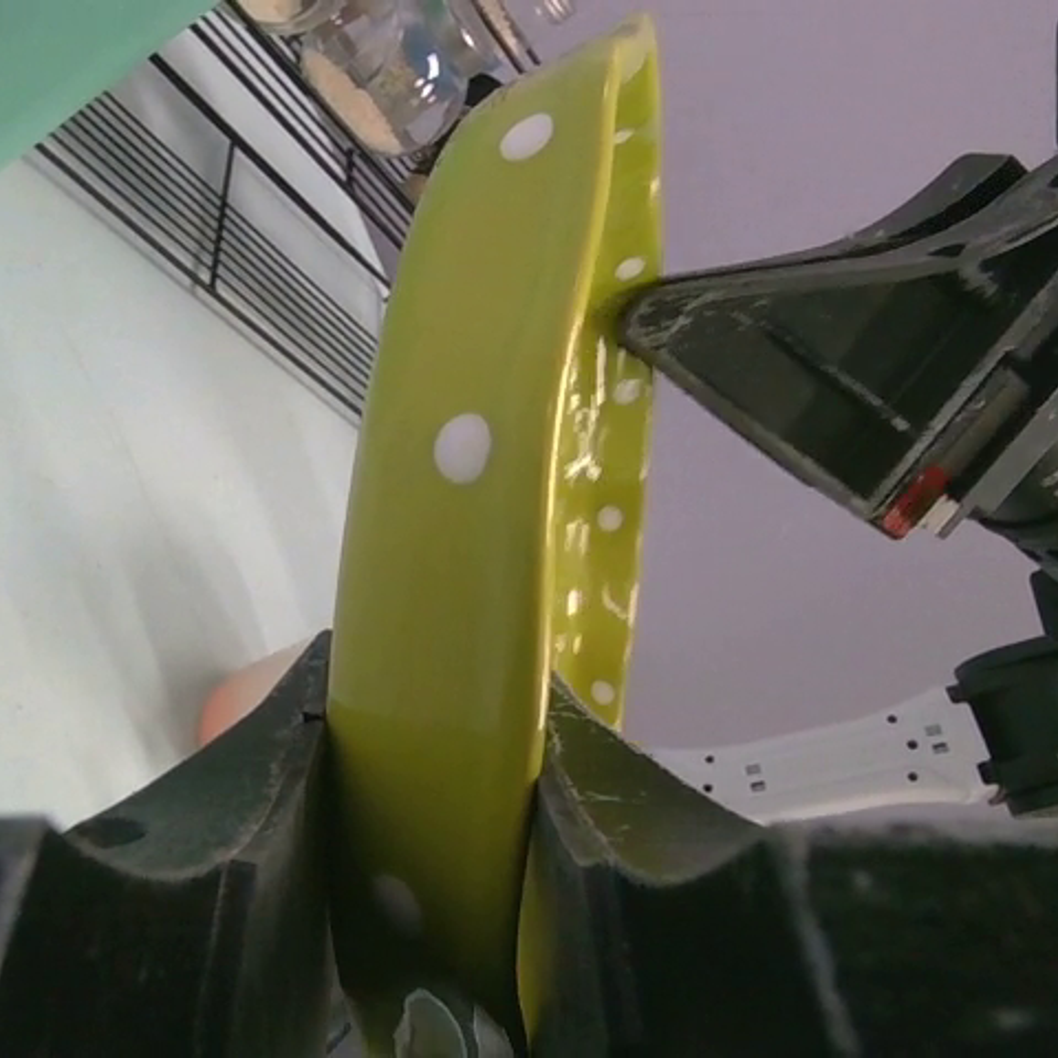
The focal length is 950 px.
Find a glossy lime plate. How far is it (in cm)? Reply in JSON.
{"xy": [499, 468], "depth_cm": 9.5}
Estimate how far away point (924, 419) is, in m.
0.236
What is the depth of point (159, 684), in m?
0.501
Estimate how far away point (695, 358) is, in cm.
23.5
